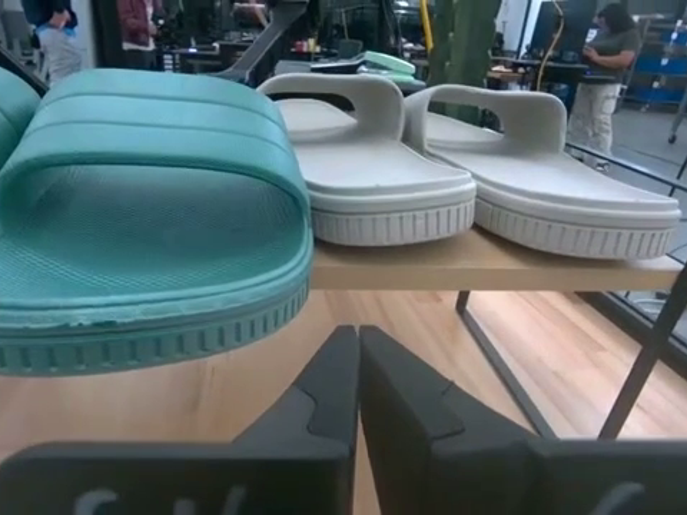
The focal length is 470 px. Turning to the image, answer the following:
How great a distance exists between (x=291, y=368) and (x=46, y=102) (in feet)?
0.793

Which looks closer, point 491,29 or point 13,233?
point 13,233

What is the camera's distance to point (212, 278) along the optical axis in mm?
125

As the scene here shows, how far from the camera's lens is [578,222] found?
0.627 feet

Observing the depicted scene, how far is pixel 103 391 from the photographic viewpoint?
0.996ft

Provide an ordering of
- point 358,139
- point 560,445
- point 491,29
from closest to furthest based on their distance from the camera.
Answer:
point 560,445, point 358,139, point 491,29

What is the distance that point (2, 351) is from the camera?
0.290ft

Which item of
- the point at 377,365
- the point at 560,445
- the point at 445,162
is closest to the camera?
the point at 560,445

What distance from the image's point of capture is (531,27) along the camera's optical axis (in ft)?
9.278

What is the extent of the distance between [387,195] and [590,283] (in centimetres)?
10.7

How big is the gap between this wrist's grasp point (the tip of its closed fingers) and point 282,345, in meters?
0.269

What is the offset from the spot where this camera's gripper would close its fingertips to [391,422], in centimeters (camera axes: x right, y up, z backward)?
(0.4, -0.8, 3.4)

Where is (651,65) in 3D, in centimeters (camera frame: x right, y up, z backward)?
(203.5, 127.4, -315.6)

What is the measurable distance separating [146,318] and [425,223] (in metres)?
0.120

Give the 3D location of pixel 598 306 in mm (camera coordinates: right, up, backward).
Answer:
(255, -49, -475)

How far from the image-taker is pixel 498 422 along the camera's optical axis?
0.063m

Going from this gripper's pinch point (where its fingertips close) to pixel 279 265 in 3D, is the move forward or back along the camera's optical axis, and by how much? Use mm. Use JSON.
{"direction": "forward", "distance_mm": 27}

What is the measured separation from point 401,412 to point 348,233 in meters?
0.120

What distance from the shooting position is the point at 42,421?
0.276m

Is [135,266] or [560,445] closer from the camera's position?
[560,445]

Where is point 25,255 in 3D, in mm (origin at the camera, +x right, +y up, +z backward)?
(-88, 1, -122)

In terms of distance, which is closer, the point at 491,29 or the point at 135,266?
the point at 135,266

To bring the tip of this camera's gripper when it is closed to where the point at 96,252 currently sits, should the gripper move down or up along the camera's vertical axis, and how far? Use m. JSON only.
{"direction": "up", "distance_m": 0.020}

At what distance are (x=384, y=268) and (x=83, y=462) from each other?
16.9 centimetres

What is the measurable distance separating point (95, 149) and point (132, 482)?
0.401ft

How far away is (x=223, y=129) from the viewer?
0.521 ft

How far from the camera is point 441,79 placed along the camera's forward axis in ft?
1.689
